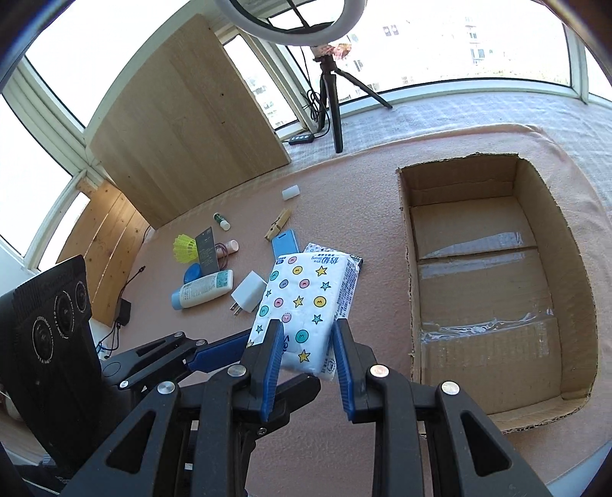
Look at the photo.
The tissue pack at 306,294 is how far from the camera? I need it in m.
0.126
Give the depth of the spot at pixel 179,225 relative to the camera. I need it in m.
0.592
what's the gap in depth from the spot at pixel 205,119 to the spot at pixel 293,111
I need it in m.
0.089
How much is the distance from the tissue pack at 306,294 to the spot at pixel 205,119? I need it in m.
0.478
Need depth of the empty cardboard box at 459,161 from the camera. I need it in m.
0.202
